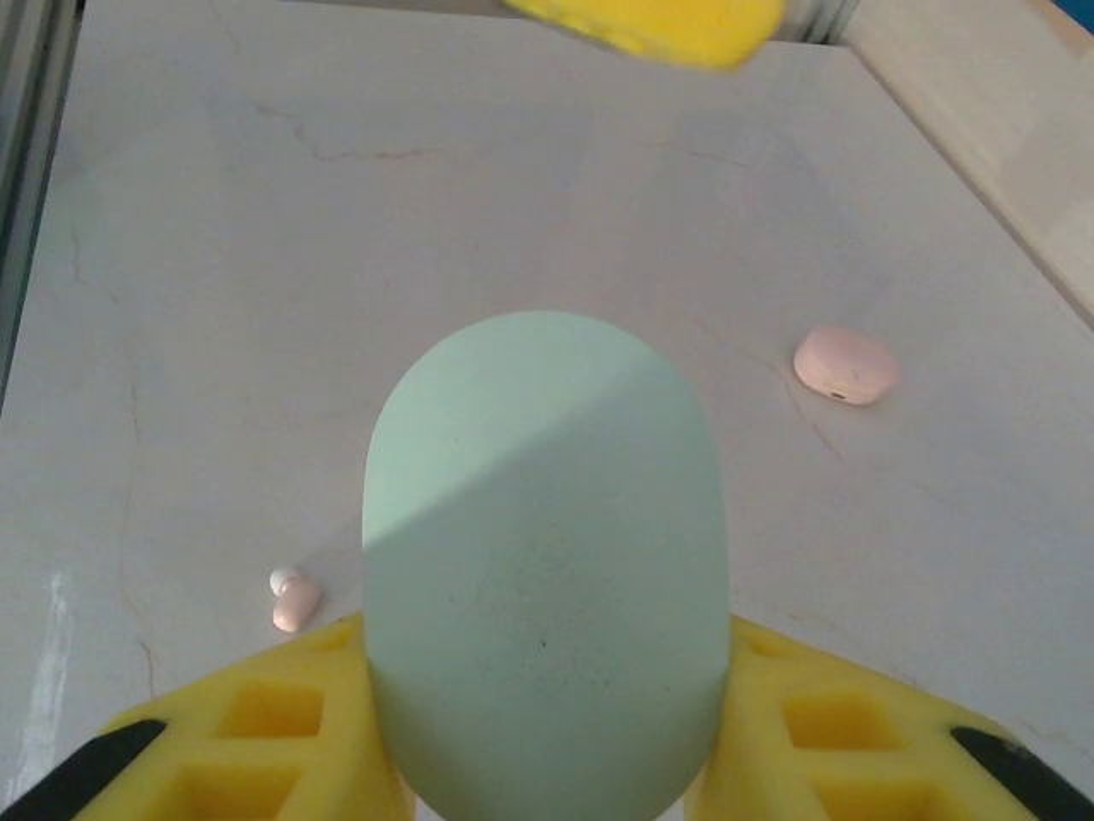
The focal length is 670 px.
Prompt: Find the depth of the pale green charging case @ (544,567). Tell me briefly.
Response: It's 71 millimetres away.

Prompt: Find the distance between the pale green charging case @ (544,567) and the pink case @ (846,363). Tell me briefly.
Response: Estimated: 376 millimetres.

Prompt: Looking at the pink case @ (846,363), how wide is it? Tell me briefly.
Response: Close to 61 millimetres.

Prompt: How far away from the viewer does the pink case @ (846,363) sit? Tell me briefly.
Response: It's 399 millimetres away.

